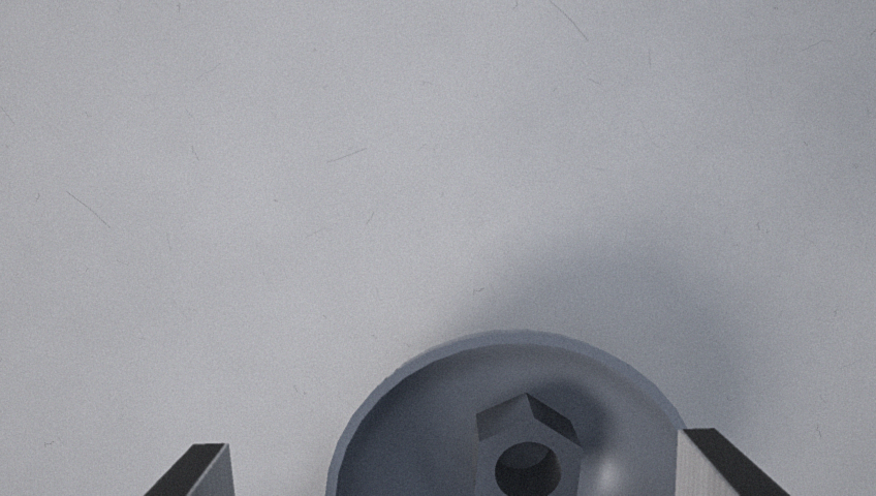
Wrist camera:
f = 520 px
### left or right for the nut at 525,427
Confirmed: right.

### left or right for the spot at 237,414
Confirmed: left.

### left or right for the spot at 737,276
Confirmed: right.

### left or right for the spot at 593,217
Confirmed: right.

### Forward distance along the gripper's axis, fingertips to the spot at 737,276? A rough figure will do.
0.08 metres or so.

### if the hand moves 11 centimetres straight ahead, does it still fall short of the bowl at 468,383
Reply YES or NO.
NO.

